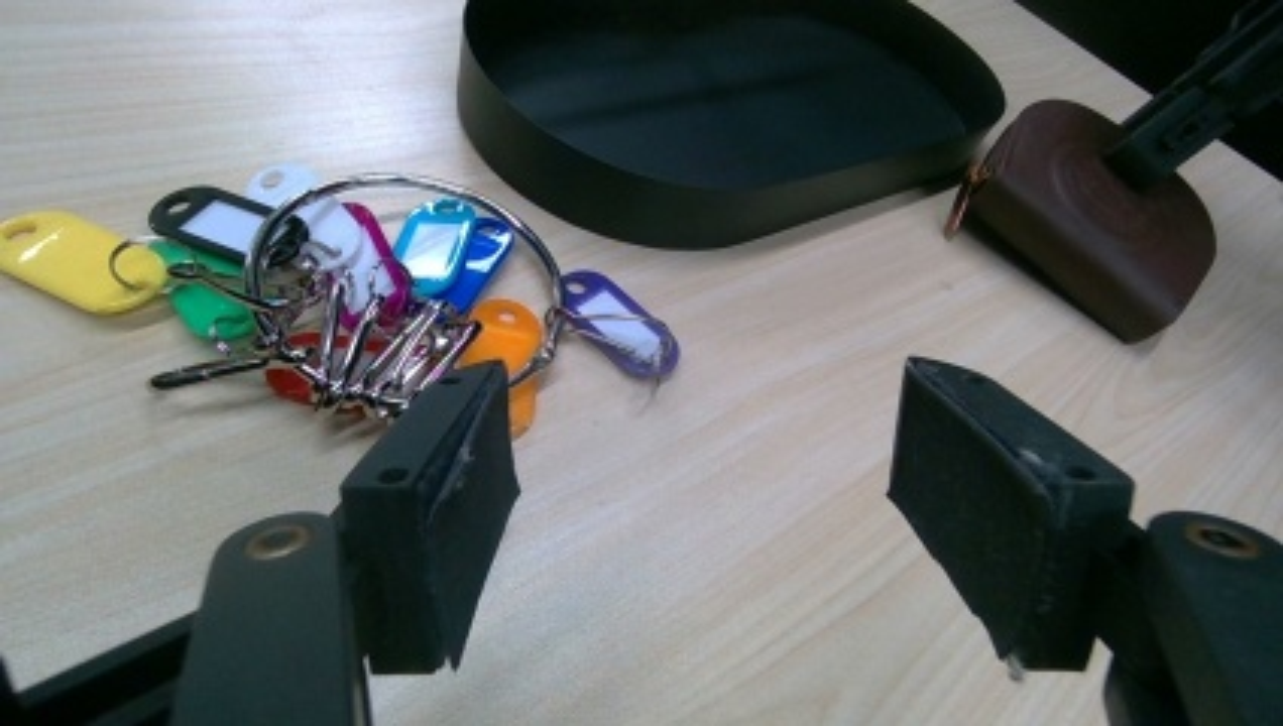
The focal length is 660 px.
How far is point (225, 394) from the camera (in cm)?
16.1
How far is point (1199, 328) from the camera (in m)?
0.313
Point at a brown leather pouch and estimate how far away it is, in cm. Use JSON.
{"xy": [1115, 243], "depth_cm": 28.1}
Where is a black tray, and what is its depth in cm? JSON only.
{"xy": [691, 122], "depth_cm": 29.3}
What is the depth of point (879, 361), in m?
0.236
